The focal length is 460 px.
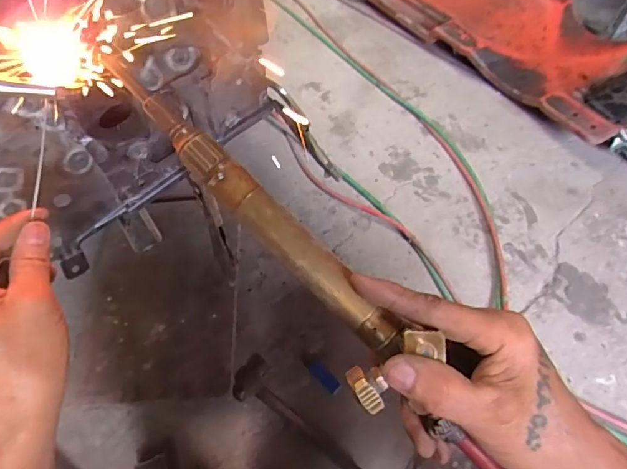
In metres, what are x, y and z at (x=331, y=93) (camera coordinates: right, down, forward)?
(0.051, -0.400, 1.295)

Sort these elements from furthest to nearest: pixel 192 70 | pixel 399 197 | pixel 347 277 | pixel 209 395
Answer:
pixel 399 197
pixel 209 395
pixel 192 70
pixel 347 277

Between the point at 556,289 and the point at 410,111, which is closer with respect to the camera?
the point at 556,289

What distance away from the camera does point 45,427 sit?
11.45 inches

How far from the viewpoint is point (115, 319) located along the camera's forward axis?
86.4cm

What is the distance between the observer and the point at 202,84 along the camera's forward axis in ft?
1.69

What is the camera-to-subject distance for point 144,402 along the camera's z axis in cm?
81.0

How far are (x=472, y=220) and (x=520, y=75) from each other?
1.679 ft

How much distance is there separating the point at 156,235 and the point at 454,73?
3.461 ft

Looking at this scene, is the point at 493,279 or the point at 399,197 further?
the point at 399,197

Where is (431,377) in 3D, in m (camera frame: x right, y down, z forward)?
(0.061, 0.073, 0.246)

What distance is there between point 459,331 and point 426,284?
2.343ft

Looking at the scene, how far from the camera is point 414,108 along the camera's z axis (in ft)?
4.04

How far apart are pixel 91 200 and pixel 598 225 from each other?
3.413 feet

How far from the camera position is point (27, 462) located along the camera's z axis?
28.2cm

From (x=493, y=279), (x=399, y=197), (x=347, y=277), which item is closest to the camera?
(x=347, y=277)

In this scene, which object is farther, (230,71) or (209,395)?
(209,395)

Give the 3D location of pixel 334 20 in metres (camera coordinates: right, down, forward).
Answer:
(0.068, -0.709, 1.504)

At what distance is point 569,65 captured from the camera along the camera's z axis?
49.16 inches

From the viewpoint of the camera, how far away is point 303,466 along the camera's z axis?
2.587 ft

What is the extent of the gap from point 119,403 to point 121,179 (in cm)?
46.8

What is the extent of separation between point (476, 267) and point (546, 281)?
0.478 ft

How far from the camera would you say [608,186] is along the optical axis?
3.682 feet
